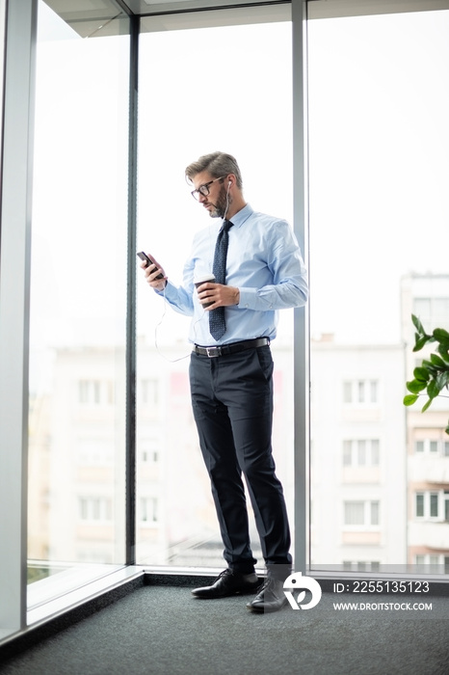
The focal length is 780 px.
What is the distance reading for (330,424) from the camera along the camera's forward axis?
296cm

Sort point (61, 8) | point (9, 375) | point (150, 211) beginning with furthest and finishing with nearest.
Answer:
point (150, 211) → point (61, 8) → point (9, 375)

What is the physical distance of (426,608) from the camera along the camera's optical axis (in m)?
2.59

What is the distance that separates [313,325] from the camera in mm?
2984

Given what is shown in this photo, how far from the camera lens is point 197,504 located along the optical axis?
3061 millimetres

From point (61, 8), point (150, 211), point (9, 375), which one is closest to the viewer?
point (9, 375)

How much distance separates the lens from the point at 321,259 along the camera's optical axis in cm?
300

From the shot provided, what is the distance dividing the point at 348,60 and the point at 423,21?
12.3 inches

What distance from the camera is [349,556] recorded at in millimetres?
2920

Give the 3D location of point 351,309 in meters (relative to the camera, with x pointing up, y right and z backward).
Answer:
(0.11, 0.48, -2.96)

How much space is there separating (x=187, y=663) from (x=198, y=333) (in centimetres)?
113

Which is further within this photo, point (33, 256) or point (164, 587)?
point (164, 587)

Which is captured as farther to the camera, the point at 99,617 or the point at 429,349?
the point at 429,349

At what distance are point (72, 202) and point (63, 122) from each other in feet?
0.89

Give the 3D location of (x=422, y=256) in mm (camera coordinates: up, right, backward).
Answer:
(307, 746, -2932)

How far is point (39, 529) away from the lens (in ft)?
8.18

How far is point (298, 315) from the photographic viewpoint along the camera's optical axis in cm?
296

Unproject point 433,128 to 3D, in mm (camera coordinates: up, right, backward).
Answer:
(792, 792, -2957)

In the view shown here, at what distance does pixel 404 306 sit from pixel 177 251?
3.00 feet

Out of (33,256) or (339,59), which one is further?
(339,59)

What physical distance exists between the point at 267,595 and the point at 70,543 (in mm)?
706

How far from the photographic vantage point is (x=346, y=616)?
2.53m

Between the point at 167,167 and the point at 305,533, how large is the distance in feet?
5.07
